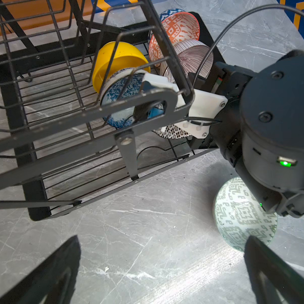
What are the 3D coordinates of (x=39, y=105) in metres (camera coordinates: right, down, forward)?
(-0.231, -0.089, 0.369)

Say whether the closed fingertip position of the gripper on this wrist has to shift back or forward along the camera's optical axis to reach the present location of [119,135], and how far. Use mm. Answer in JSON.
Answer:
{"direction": "forward", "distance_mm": 20}

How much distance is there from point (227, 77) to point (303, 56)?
2.94 inches

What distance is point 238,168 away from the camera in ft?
0.545

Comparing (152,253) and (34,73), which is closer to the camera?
(152,253)

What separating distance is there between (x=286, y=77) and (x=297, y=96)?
0.014 meters

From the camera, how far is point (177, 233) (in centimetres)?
32.8

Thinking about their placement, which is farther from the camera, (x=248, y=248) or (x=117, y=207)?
(x=117, y=207)

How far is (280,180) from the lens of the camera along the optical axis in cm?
10.2

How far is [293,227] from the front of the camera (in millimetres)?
342

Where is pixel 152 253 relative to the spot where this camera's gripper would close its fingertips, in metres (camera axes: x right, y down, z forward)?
(-0.004, 0.126, 0.223)

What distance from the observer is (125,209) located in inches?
13.12

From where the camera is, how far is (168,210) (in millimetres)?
337

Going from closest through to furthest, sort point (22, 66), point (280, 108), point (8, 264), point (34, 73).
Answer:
point (280, 108) < point (8, 264) < point (22, 66) < point (34, 73)

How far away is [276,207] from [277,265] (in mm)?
86

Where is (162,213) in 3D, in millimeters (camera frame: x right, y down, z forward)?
(22, 113, 335)

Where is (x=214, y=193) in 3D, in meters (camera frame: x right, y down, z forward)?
(0.132, 0.081, 0.349)

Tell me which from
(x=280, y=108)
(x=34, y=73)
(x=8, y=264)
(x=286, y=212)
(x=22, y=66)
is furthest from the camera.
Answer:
(x=34, y=73)

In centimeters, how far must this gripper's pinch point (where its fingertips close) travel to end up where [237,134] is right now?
12.4

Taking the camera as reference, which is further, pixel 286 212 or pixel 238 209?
pixel 238 209

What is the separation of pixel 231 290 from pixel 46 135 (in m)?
0.387

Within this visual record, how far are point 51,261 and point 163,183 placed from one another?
282 mm

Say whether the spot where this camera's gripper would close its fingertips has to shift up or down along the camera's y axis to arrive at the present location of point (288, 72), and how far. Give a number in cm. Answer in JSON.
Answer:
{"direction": "up", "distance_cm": 9.2}

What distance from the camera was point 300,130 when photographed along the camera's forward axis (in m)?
0.078

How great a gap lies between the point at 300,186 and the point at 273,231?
0.812ft

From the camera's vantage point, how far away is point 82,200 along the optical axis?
0.331 meters

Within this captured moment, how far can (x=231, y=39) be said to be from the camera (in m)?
0.449
